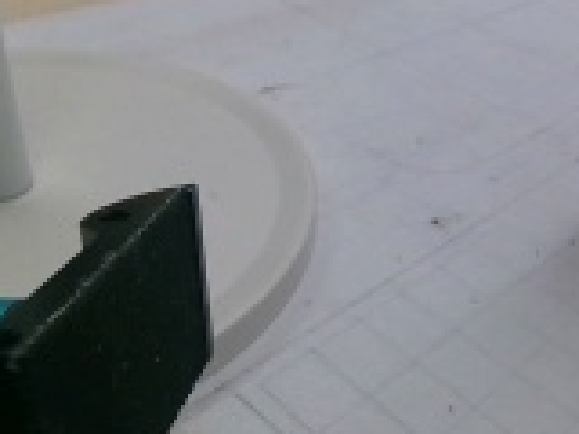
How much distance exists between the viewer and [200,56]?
400mm

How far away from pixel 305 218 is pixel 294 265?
0.023 metres

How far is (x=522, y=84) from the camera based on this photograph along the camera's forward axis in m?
0.391

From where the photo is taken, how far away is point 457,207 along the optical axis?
11.88 inches

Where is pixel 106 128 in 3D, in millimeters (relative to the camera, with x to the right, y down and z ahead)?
(-68, -34, 320)

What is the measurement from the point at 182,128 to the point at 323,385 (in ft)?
0.444

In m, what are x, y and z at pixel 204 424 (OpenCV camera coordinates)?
(-0.021, 0.055, 0.218)

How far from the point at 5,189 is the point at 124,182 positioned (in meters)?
0.037

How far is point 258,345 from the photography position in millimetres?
242

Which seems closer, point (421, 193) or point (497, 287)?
point (497, 287)

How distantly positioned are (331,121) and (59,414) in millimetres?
289

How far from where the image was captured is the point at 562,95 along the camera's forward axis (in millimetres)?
383

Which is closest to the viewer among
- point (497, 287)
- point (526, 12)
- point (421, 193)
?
point (497, 287)

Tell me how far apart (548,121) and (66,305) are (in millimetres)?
325

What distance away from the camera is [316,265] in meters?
0.272

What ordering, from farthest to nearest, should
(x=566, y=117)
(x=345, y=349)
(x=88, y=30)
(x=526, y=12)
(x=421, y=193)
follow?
(x=526, y=12) > (x=88, y=30) > (x=566, y=117) > (x=421, y=193) > (x=345, y=349)

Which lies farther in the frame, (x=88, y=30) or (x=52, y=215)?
(x=88, y=30)

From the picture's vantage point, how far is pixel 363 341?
24.3 centimetres

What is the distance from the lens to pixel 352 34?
433 mm

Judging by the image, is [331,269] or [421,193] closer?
[331,269]

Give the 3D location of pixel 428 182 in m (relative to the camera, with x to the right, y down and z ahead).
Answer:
(0.057, -0.014, 0.315)

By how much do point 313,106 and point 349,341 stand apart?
148 millimetres

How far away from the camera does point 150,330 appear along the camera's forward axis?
9.0cm
